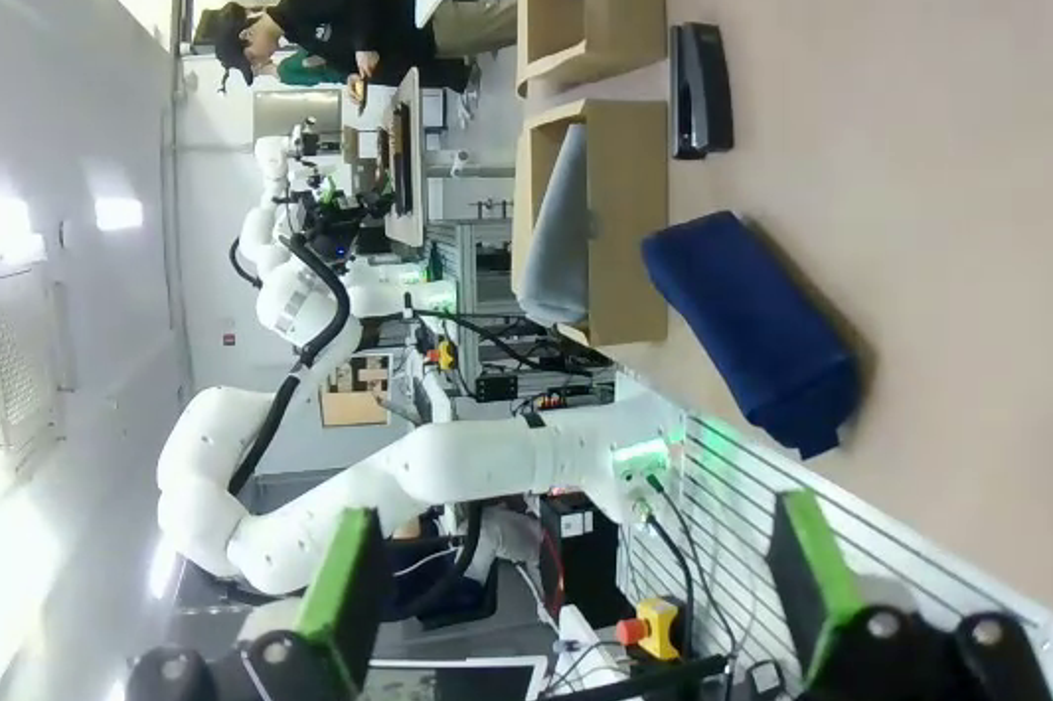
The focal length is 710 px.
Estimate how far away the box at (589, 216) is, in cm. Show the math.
True size ≈ 23.3 cm
Edges: (589, 101), (589, 344)
Apparent size = 344 − 101 = 243 px
Depth = focal length × true size / apparent size = 710 × 23.3 / 243 = 68.1 cm
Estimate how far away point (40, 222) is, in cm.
274.7
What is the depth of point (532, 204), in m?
0.838
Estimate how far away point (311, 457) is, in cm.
432.4
